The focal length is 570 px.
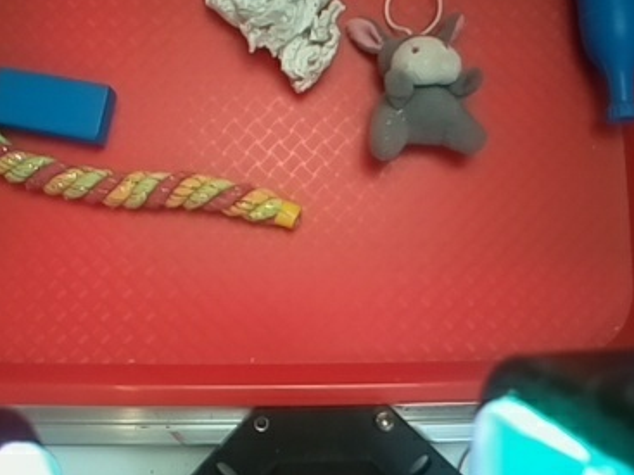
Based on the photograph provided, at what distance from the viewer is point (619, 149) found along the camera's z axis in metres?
0.307

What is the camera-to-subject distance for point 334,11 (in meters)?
0.285

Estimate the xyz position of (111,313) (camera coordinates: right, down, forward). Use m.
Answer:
(-0.102, 0.038, 0.276)

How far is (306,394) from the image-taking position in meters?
0.269

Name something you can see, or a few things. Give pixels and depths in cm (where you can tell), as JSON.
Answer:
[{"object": "blue bottle-shaped toy", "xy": [610, 11], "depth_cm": 28.6}, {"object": "blue block", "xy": [50, 106], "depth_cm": 27.2}, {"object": "multicoloured rope", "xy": [94, 171]}, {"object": "red tray", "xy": [266, 320], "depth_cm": 28.3}, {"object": "gray animal", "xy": [420, 92], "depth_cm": 27.2}]

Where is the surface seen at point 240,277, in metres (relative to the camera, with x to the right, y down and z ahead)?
(-0.038, 0.020, 0.284)

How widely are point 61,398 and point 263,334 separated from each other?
10.1 centimetres

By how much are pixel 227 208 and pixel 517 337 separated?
161 millimetres

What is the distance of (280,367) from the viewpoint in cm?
28.1

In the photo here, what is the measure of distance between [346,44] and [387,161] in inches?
2.53

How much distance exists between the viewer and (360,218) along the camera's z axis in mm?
291

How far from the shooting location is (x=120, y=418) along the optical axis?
0.279 m

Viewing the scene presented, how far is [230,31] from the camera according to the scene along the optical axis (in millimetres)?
291

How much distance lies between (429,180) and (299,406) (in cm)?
13.0

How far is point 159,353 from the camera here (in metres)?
0.277
